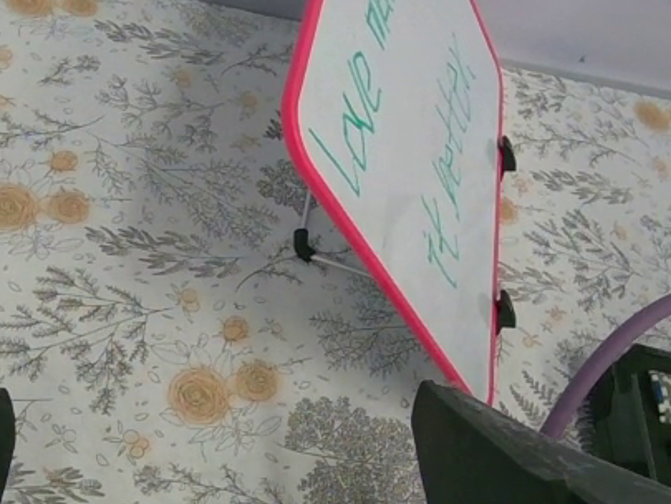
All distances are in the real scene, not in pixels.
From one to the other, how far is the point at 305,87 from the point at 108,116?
260 mm

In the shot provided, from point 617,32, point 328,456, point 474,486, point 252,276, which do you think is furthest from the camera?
point 617,32

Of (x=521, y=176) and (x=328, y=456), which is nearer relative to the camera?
(x=328, y=456)

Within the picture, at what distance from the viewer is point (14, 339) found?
16.20 inches

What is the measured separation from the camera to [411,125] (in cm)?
44.4

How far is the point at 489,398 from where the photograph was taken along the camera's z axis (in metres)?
0.49

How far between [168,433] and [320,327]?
0.446 feet

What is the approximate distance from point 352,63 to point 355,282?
197 millimetres

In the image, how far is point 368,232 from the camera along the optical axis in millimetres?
359

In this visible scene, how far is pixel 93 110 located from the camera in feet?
1.73

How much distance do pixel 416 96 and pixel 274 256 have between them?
0.15 meters

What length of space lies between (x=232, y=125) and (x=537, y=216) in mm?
273

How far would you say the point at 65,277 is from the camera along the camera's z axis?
446 millimetres

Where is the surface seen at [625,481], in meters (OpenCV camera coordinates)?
(0.038, 0.030, 0.098)

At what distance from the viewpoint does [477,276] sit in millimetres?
515

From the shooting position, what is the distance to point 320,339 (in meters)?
0.50

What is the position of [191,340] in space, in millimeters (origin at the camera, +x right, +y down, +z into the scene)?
(-95, 58, 458)

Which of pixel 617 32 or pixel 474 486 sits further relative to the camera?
pixel 617 32

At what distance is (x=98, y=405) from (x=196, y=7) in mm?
374

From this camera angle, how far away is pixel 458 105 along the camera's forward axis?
0.55 m

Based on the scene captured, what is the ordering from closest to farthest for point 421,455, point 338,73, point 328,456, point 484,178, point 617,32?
point 421,455
point 338,73
point 328,456
point 484,178
point 617,32

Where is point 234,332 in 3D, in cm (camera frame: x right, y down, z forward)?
(-6.9, 5.4, 47.4)

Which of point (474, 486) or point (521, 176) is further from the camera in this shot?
point (521, 176)
